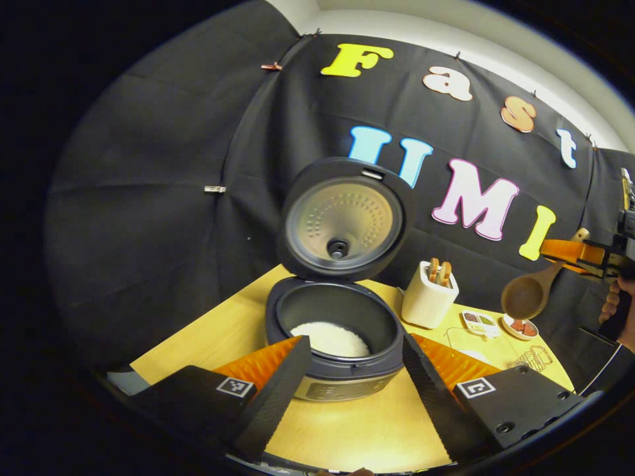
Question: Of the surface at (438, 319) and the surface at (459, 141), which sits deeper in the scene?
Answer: Looking at the surface at (438, 319) and the surface at (459, 141), the one further back is the surface at (459, 141).

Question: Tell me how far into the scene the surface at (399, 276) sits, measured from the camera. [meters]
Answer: The picture puts the surface at (399, 276) at a depth of 0.801 metres.

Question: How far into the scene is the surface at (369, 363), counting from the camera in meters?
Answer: The depth of the surface at (369, 363) is 0.230 metres.

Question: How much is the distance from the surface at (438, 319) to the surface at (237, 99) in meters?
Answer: distance from the surface at (438, 319) to the surface at (237, 99) is roughly 1.208 metres

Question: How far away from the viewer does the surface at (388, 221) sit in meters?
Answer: The distance from the camera to the surface at (388, 221) is 0.368 metres.

